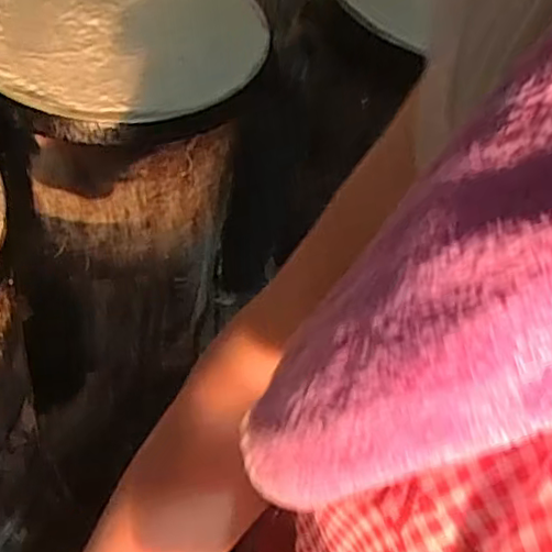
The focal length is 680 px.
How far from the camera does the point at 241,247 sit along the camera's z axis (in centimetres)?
118.1

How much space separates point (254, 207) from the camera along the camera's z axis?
112.3cm

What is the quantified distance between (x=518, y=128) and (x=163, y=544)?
0.260 meters

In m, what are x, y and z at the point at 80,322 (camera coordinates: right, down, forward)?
(-0.313, 0.075, 1.039)

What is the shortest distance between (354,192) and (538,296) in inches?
6.48

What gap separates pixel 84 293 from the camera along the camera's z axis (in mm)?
996

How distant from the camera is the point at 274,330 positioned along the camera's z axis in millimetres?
352

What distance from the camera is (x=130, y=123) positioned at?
77.7cm

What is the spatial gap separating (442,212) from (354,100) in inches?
34.96

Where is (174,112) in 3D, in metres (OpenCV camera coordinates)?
(-0.123, -0.186, 0.800)

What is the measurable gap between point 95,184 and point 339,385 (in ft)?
2.305

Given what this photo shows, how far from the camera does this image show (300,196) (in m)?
1.150

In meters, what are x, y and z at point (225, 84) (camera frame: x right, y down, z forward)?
(-0.068, -0.227, 0.848)

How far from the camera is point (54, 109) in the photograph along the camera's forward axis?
0.770m

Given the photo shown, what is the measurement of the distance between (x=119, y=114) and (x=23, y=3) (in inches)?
9.92

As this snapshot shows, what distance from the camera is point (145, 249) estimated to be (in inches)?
38.19

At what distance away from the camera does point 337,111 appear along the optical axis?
3.454ft

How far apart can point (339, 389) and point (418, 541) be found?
0.062m
